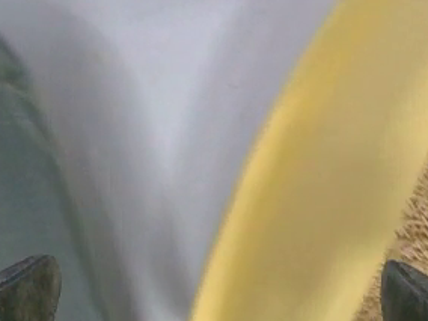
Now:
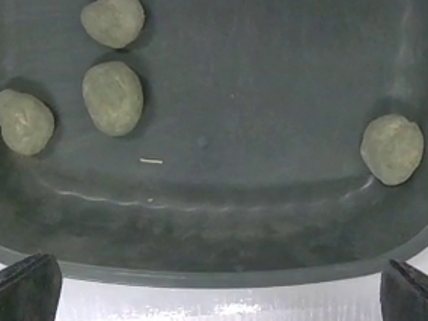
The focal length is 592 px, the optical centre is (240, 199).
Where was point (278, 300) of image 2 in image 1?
out of view
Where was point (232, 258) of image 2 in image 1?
out of view
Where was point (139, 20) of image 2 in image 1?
out of view
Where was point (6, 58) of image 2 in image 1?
out of view
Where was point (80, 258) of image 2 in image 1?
out of view
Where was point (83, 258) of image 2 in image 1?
out of view
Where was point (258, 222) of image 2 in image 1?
out of view
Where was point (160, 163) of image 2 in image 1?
out of view
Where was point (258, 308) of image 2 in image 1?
out of view
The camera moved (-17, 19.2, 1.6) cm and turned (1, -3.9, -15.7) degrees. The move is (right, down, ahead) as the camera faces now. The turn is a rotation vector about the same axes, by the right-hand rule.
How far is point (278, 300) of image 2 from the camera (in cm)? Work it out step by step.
Match in image 1: out of view, so can't triangulate
Estimated depth ≈ 34.7 cm
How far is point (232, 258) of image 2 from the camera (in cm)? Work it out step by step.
Match in image 1: out of view, so can't triangulate
Estimated depth ≈ 29.4 cm
